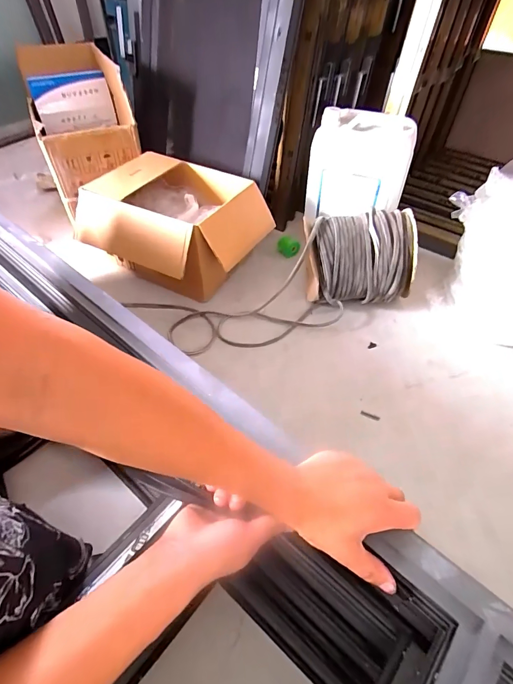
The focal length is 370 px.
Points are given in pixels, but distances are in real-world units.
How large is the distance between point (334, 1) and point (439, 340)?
3.279 feet

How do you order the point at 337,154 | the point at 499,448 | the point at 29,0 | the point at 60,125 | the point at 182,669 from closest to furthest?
the point at 182,669
the point at 499,448
the point at 337,154
the point at 60,125
the point at 29,0

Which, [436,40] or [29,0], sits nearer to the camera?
[436,40]

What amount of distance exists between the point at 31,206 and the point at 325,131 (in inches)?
49.32

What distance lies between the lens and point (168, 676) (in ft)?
1.931

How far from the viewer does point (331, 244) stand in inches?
38.85

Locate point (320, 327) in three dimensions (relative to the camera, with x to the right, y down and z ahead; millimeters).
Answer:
(178, -39, 1046)

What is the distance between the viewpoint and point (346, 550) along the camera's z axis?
33.6 centimetres

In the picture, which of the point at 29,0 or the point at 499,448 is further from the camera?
the point at 29,0

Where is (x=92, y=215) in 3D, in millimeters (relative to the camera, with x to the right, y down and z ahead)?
(-470, -363, 1072)

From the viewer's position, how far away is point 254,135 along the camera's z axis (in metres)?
1.174

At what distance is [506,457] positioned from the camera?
816mm

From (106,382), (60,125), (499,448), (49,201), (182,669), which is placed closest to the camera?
(106,382)

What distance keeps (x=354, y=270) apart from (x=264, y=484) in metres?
0.768

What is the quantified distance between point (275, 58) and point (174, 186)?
47.1 centimetres

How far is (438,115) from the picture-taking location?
1.471m

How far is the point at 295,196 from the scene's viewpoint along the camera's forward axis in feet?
4.506

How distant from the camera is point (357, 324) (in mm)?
1083

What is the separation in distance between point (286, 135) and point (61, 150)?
716mm

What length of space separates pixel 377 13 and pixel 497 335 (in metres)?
1.052

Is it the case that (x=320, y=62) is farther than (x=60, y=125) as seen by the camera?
No

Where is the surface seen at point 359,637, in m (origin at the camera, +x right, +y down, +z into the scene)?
(0.118, 0.338, 0.428)

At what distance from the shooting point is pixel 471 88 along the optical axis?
164.6 cm
